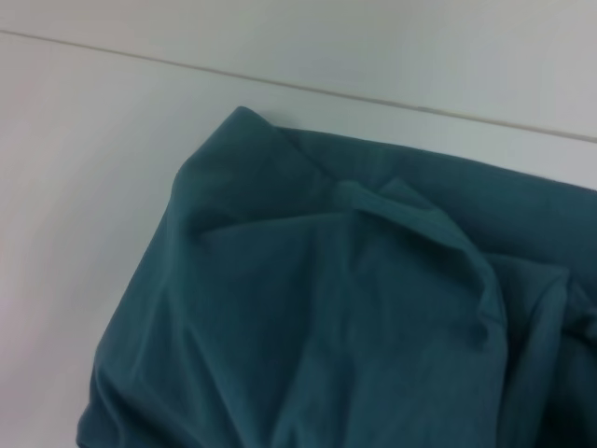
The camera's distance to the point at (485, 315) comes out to 28.9 cm.
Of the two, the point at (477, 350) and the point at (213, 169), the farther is the point at (213, 169).
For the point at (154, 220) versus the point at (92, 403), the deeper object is the point at (154, 220).
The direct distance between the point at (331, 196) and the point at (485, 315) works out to 11.8 cm.
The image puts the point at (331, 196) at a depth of 35.3 cm.
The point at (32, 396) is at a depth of 35.4 cm.
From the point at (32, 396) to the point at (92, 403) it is 5.3 cm.
